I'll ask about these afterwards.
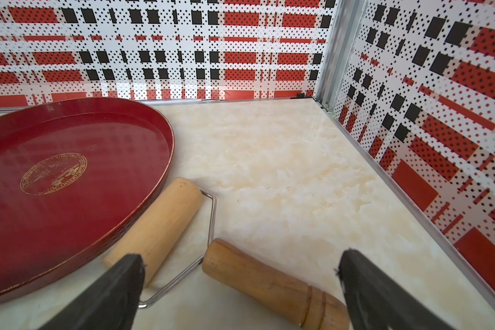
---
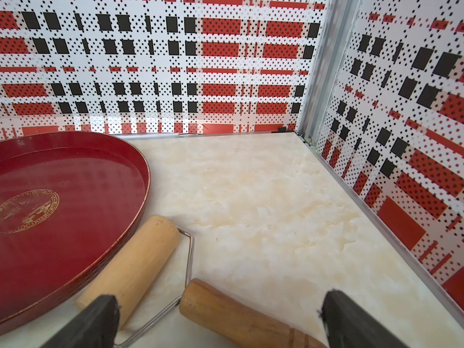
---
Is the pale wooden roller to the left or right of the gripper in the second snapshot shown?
left
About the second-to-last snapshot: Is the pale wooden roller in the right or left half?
left
